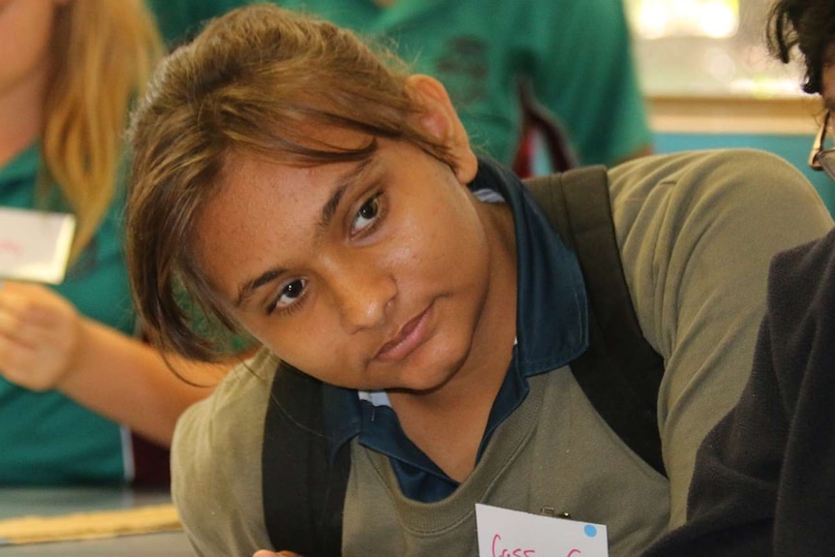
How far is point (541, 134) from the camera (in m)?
3.079
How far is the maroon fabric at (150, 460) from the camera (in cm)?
295.3
